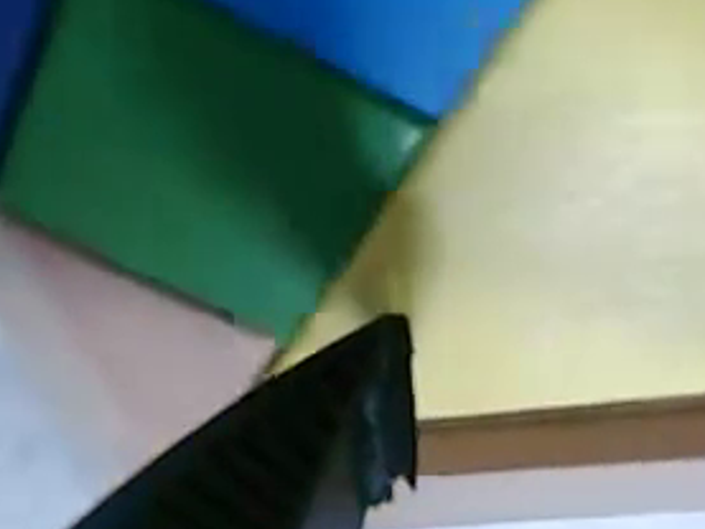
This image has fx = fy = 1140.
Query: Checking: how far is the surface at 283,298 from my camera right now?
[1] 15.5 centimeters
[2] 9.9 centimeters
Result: 1
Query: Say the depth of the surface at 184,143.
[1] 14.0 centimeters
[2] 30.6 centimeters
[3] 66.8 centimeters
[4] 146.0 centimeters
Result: 1
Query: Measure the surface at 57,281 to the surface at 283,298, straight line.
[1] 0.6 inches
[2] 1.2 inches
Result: 2
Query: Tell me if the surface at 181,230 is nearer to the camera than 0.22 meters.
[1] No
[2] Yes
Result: 2
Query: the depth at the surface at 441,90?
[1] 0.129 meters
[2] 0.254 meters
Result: 1
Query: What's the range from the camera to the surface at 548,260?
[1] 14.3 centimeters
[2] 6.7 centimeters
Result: 1
